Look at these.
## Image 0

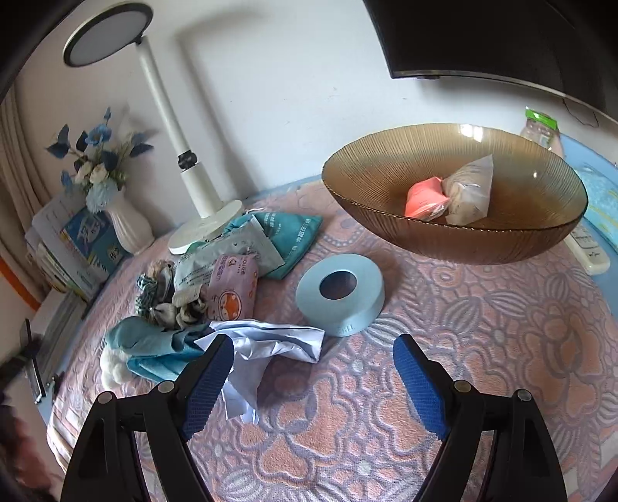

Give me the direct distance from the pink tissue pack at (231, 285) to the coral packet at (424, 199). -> It's about 7.9 inches.
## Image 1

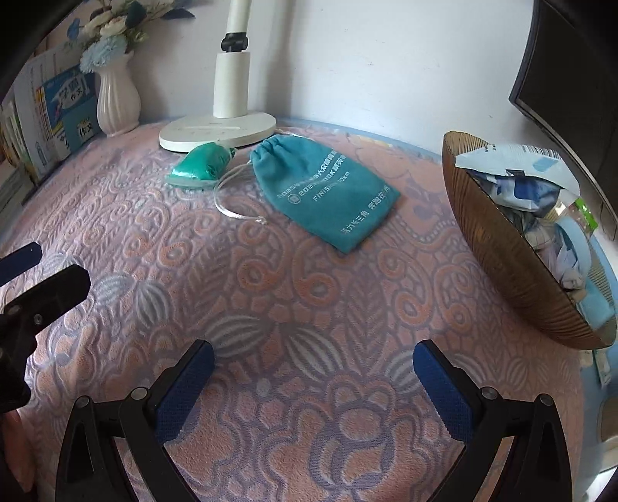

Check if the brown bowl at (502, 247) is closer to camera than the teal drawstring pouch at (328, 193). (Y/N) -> Y.
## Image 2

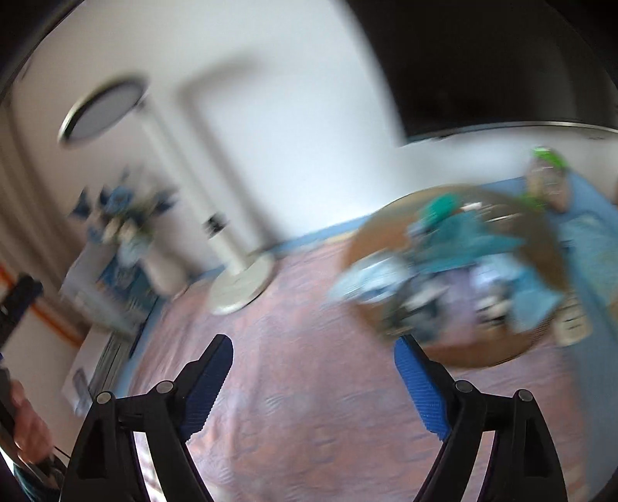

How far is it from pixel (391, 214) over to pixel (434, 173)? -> About 7.1 inches apart.
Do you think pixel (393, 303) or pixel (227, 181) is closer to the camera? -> That would be pixel (393, 303).
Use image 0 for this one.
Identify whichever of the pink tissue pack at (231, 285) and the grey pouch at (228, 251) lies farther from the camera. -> The grey pouch is the farther one.
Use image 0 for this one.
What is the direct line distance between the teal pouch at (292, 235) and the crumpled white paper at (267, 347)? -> The distance is about 6.0 inches.
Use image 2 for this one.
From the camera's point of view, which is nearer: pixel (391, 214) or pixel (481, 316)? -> Pixel (481, 316) sits closer.
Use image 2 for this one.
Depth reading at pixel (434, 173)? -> Roughly 15.6 inches.
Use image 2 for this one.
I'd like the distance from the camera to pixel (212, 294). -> Looks like 18.8 inches.
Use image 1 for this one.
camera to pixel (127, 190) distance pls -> I'd estimate 6.9 inches.
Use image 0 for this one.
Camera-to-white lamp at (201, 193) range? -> It's roughly 15.2 inches from the lens.
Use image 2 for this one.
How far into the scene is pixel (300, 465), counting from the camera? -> 7.7 inches from the camera.
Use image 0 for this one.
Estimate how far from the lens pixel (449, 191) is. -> The depth is 7.7 inches.
